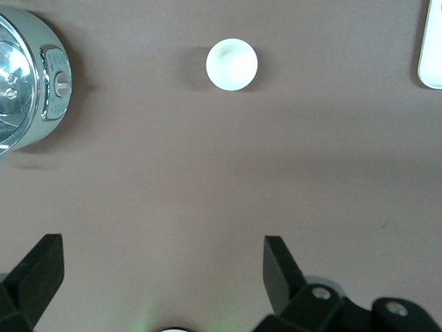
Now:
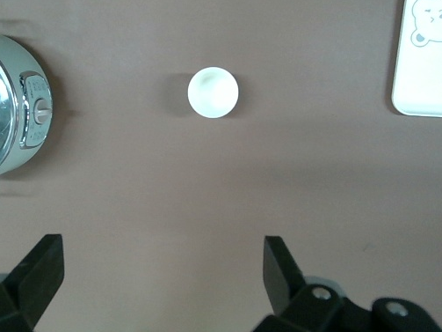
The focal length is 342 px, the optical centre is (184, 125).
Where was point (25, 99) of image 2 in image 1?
[45, 72]
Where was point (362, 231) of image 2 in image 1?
[382, 207]
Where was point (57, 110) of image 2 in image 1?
[76, 84]
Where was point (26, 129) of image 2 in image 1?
[47, 102]
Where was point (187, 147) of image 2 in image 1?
[205, 121]
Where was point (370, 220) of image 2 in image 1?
[390, 196]
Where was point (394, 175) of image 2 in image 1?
[417, 151]
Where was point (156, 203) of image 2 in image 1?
[174, 177]
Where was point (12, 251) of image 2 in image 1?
[36, 221]
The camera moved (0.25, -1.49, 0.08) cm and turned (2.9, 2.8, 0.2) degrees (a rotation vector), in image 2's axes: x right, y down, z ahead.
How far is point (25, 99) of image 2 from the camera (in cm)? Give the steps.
Same point in image 1: (45, 72)
Lens distortion: small
With the camera's turn undone = (45, 72) rotated by (-2.9, -2.8, -0.2) degrees = (26, 89)
Disparity in y = 89 − 99 = -10 px
Pixels from centre = 89 − 125 = -36 px
Depth = (focal length × move down − pixels from centre × move ahead) / disparity = (342 × (-1.49) − (-36) × 0.08) / (-10) = (-509.58 − (-2.88)) / (-10) = -506.7 / (-10) = 50.7 cm
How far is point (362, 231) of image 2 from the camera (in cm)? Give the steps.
Same point in image 1: (382, 207)
Lens distortion: small
With the camera's turn undone = (382, 207) rotated by (-2.9, -2.8, -0.2) degrees = (363, 222)
Disparity in y = 222 − 231 = -9 px, too small to triangulate
Depth by eye ≈ 62.4 cm
